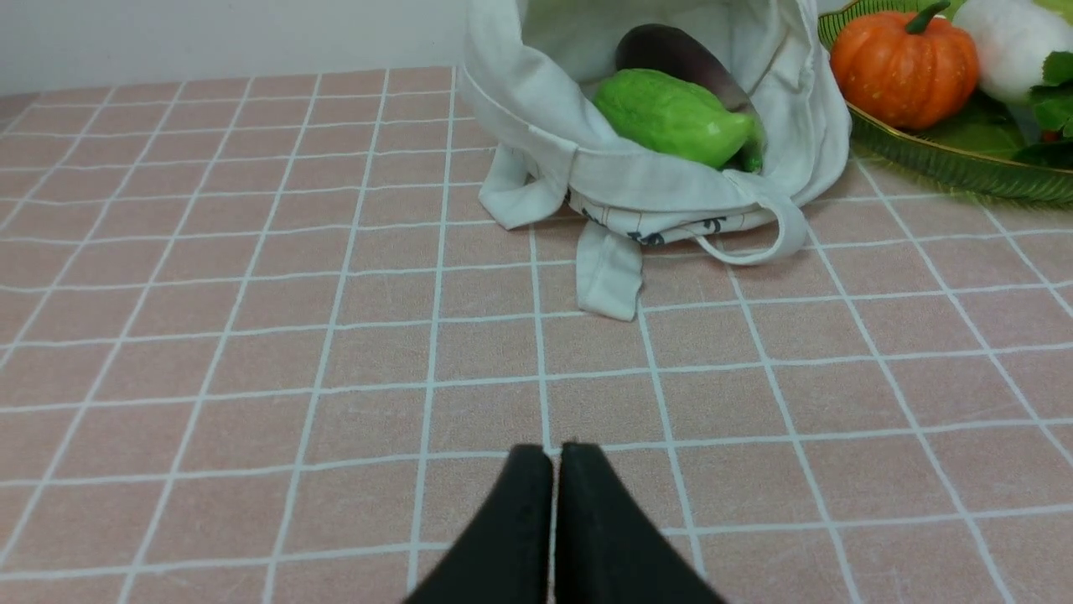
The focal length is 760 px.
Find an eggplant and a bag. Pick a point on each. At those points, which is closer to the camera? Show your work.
Eggplant: pixel (657, 47), depth: about 46.0 cm
Bag: pixel (654, 198), depth: about 34.1 cm
Compare the depths: 34.1 < 46.0
Closer to the camera: bag
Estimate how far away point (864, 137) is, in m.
0.423
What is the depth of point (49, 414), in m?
0.313
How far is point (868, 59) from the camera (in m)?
0.433
